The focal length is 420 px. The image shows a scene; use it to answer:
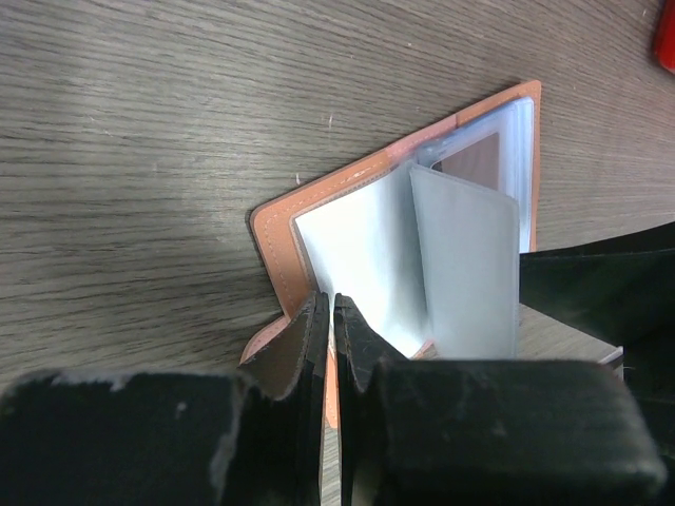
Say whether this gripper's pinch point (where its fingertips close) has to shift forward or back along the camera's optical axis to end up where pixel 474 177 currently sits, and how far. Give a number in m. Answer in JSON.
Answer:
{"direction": "forward", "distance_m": 0.034}

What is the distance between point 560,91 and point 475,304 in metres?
0.150

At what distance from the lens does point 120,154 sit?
0.339 feet

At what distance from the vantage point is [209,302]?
13.0 cm

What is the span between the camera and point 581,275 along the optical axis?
174mm

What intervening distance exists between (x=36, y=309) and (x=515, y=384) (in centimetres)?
11.2

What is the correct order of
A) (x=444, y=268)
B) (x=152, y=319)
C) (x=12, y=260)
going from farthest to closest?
(x=444, y=268), (x=152, y=319), (x=12, y=260)

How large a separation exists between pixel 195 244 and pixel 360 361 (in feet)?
0.210

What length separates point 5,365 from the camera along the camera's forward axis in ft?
0.329

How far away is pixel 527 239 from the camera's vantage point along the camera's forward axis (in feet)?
0.764

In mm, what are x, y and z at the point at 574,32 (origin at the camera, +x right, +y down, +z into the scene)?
(126, -119, 219)

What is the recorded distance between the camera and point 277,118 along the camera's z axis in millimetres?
127

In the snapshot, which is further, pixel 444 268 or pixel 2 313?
pixel 444 268

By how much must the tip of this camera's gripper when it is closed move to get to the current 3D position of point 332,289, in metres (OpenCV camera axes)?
(0.001, -0.006, 0.006)

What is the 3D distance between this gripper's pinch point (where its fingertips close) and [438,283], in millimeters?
49

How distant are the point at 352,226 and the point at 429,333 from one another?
0.079 metres

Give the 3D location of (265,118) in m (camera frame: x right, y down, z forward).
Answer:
(-0.022, -0.041, 0.125)

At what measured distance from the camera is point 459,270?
153 millimetres

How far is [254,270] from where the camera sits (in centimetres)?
13.7

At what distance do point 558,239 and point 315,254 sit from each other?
204 mm

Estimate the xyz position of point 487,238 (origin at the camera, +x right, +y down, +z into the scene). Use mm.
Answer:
(48, -5, 132)

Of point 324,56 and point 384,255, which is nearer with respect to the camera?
point 324,56

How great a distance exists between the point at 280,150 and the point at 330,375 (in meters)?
0.093

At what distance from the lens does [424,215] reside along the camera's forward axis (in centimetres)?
16.0

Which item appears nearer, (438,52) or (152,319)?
(152,319)

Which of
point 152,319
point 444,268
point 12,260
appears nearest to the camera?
point 12,260

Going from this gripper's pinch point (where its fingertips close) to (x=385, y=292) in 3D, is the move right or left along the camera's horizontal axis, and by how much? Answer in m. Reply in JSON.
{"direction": "right", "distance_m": 0.023}
